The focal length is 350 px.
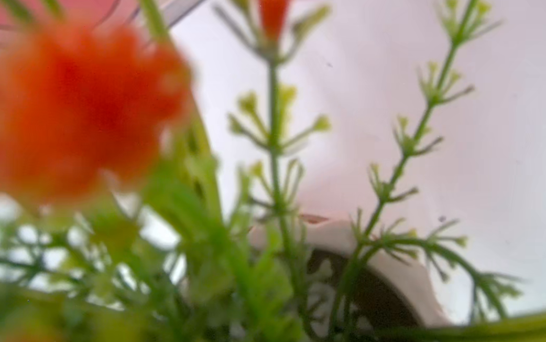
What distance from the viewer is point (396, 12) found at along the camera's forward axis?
0.174 meters

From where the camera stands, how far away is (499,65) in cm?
16.2

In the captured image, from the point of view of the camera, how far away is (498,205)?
153mm

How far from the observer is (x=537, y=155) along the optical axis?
0.153 metres

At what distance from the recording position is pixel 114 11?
22.3cm

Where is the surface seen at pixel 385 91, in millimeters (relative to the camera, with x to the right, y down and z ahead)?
(56, -37, 169)

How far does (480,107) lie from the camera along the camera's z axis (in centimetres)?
16.1

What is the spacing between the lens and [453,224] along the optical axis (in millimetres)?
155

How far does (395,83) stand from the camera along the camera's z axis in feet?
0.555

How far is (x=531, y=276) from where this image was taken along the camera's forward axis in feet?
0.482
